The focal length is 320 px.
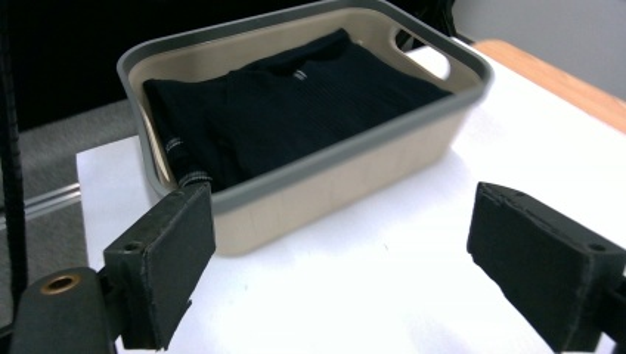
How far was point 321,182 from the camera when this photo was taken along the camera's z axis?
21.8cm

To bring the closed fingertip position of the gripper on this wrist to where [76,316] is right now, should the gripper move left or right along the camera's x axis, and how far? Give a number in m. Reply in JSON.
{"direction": "left", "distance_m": 0.048}

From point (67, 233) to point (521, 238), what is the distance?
1.239 meters

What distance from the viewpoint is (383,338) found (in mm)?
207

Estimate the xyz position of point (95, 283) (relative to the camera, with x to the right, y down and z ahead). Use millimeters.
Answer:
(-41, 20, 60)

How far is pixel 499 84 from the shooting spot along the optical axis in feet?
1.273

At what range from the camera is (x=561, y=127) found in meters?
0.337

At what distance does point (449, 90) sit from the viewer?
0.963 ft

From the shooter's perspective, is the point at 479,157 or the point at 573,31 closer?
the point at 479,157

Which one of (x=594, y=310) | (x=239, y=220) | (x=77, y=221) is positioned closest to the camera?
(x=594, y=310)

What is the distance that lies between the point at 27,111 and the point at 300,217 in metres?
1.305

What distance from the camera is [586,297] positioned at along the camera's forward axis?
6.5cm

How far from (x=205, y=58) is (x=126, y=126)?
1.201 metres

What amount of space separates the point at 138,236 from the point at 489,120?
36.7cm

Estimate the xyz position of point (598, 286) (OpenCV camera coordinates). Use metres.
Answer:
(0.057, 0.022, 0.064)

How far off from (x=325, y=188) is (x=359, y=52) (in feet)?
0.598

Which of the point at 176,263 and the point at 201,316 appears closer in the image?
the point at 176,263

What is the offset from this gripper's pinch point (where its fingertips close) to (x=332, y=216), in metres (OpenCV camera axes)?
(0.008, 0.026, 0.156)

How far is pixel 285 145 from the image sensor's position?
258mm

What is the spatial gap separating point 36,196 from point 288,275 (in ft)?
4.105

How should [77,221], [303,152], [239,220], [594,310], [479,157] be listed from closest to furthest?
1. [594,310]
2. [239,220]
3. [303,152]
4. [479,157]
5. [77,221]

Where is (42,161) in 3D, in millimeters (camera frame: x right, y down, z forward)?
(-1010, -56, 1190)

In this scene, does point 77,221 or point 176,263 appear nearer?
point 176,263

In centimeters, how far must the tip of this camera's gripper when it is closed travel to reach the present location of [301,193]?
10.7

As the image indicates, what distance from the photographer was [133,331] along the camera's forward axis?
0.222 feet

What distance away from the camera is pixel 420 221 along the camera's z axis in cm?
26.4

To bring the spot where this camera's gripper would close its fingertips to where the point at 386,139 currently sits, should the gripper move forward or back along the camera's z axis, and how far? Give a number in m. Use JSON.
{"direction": "forward", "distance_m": 0.098}
